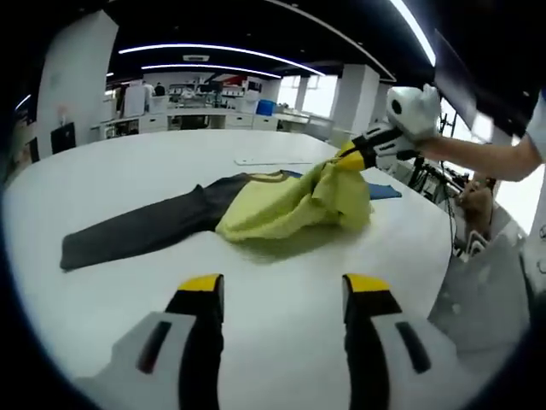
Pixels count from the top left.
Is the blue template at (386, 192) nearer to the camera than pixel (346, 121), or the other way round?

blue template at (386, 192)

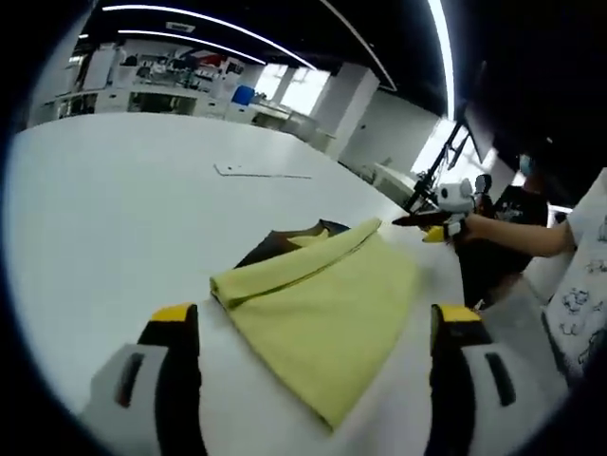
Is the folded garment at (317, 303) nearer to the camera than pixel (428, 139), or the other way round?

folded garment at (317, 303)

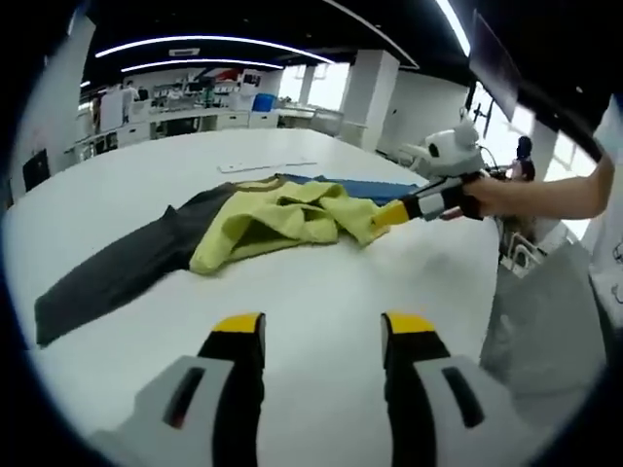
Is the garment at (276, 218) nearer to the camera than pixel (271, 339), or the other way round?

pixel (271, 339)

